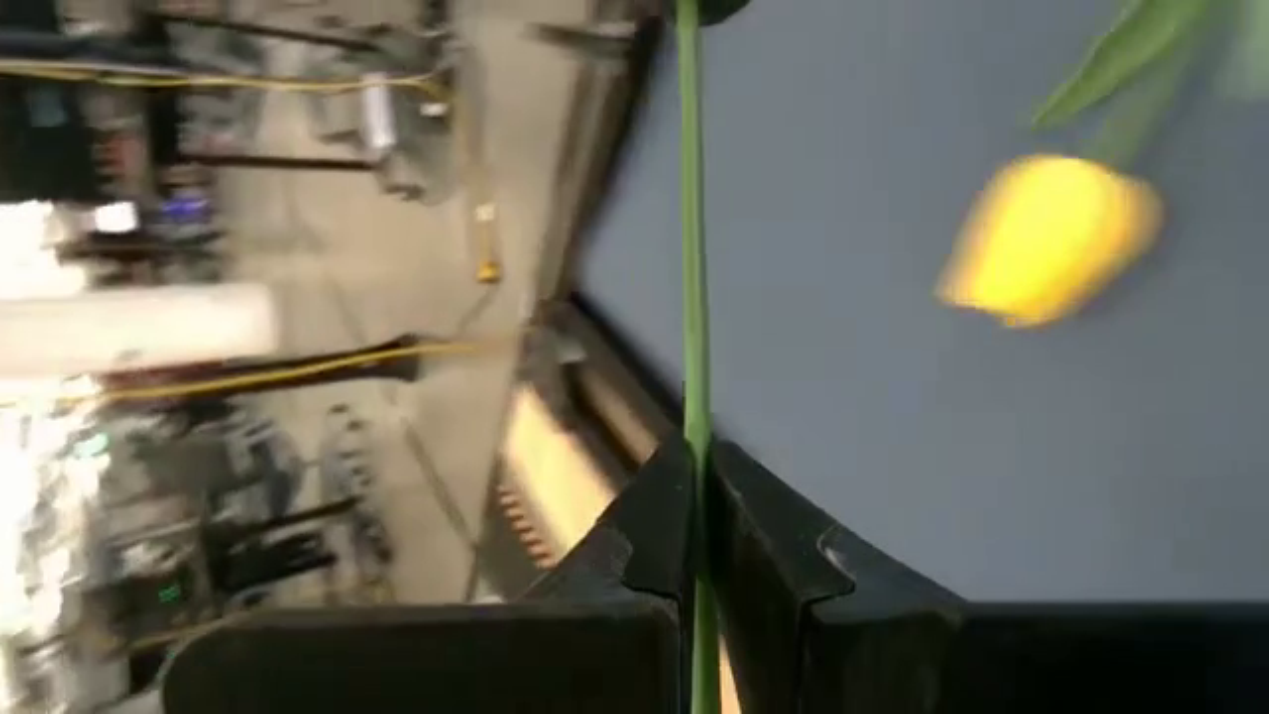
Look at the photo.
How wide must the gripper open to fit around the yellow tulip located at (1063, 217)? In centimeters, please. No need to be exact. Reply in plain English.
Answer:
Edge to edge, the yellow tulip located at (1063, 217) spans 5cm.
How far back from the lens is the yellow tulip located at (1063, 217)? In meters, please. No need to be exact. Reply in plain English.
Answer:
The z-distance from the camera to the yellow tulip located at (1063, 217) is 0.18m.
